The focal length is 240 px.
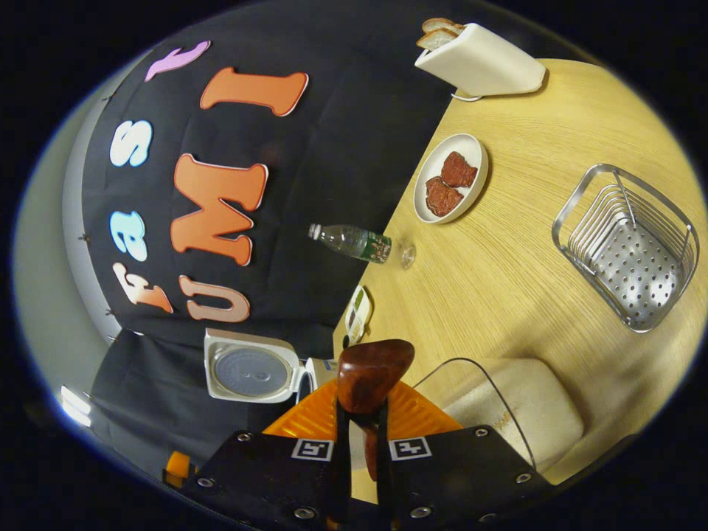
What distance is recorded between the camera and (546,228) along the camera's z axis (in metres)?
0.19

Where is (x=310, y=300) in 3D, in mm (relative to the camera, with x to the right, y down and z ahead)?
(-161, 148, 861)

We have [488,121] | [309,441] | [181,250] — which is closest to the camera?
[309,441]

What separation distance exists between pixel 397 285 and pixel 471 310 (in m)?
0.25

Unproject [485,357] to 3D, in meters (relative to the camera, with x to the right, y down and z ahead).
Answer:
(0.159, 0.126, 0.234)

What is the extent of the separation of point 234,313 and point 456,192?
2.951 ft

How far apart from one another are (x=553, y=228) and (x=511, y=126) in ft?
0.69

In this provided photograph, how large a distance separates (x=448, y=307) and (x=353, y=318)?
1.368ft

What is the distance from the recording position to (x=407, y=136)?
0.53 m

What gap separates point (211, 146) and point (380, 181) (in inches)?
19.47

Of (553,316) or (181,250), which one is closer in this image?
(553,316)

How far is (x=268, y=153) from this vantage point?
1.721 feet

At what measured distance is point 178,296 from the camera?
76.1cm

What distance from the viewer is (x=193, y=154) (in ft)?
1.57

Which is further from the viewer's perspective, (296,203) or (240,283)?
(240,283)

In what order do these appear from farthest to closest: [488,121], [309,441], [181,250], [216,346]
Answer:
[181,250] > [216,346] > [488,121] > [309,441]

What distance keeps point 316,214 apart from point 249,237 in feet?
0.73

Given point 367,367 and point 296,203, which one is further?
point 296,203

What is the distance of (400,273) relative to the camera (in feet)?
1.74

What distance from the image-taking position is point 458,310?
0.31 metres

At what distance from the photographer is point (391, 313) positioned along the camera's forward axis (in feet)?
1.71

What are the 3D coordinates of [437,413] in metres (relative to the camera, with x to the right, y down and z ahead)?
(0.039, 0.079, 0.086)

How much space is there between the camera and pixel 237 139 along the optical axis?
1.585 ft
